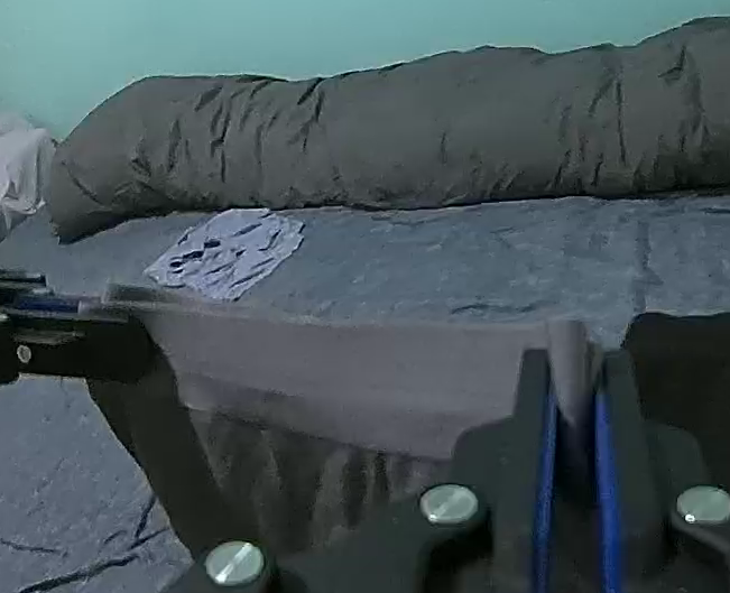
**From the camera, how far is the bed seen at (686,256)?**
890 mm from the camera.

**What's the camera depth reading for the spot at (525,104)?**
The spot at (525,104) sits about 1112 mm away.

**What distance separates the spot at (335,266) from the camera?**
It's about 1163 mm away.

